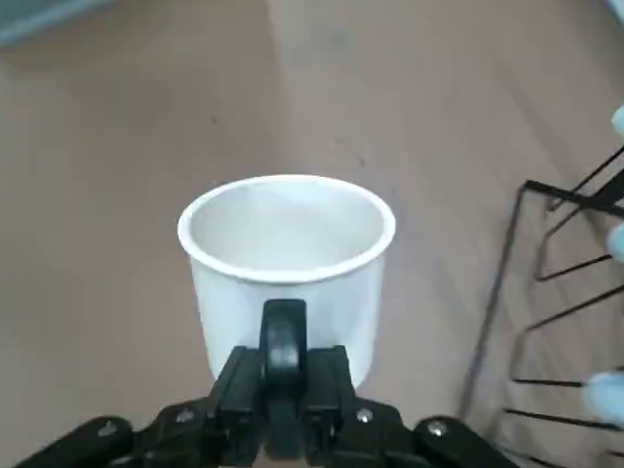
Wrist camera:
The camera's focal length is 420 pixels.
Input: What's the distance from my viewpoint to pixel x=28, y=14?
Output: 47.5 cm
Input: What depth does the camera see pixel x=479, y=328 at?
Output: 34.8 cm
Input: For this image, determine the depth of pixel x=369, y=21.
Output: 46.6 cm
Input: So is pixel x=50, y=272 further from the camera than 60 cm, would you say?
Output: no
